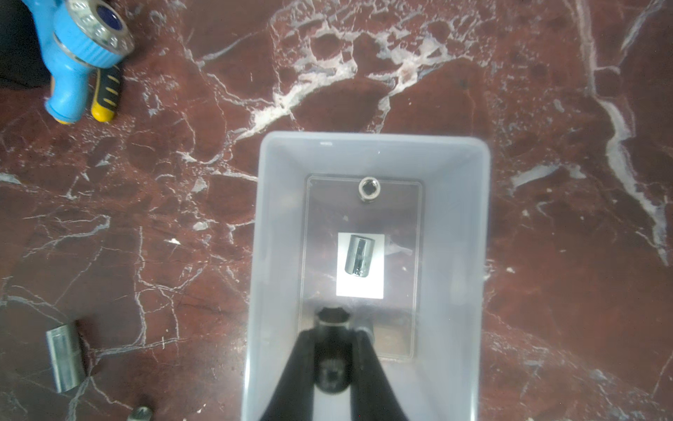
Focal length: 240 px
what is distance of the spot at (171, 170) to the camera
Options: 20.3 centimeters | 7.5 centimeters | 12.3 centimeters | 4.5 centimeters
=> 20.3 centimeters
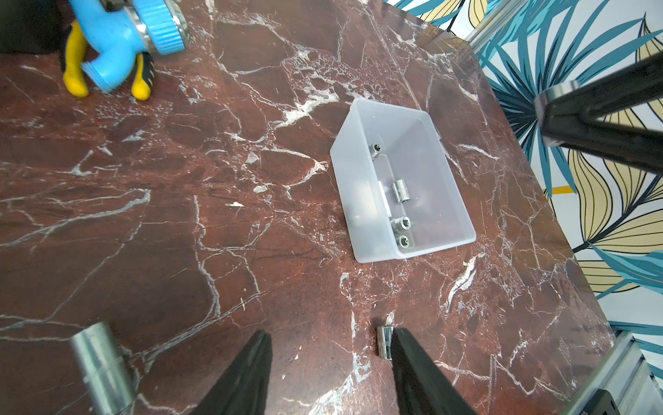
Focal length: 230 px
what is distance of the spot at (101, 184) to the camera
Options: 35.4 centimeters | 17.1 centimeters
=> 17.1 centimeters
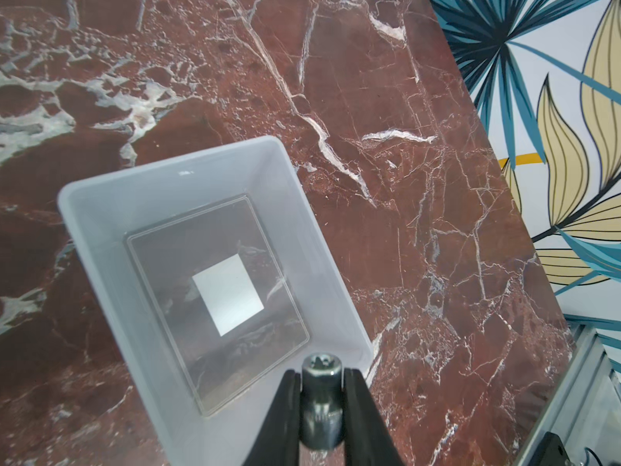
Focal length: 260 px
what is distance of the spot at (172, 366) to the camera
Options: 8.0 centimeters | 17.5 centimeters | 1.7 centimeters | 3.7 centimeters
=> 17.5 centimeters
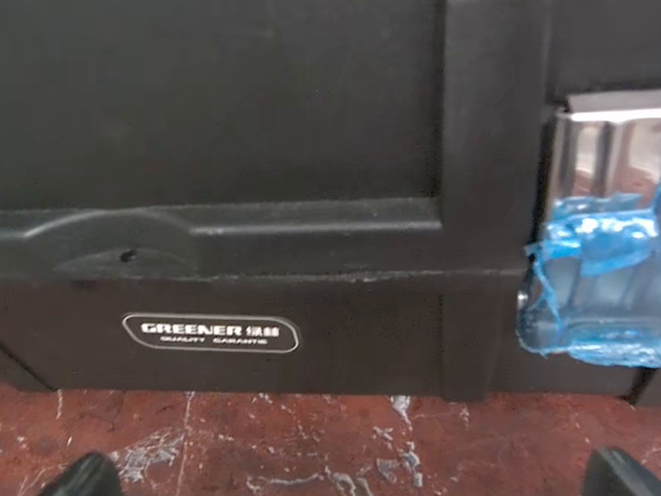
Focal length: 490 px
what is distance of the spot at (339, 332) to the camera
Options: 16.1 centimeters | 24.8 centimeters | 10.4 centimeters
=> 16.1 centimeters
